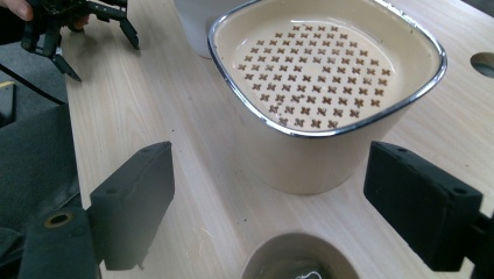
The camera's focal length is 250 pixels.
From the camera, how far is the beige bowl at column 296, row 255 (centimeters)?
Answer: Somewhere near 18.1 centimetres.
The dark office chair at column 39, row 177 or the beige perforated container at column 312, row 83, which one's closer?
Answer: the beige perforated container
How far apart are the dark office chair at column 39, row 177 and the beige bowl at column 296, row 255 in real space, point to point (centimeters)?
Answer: About 40.8 centimetres.
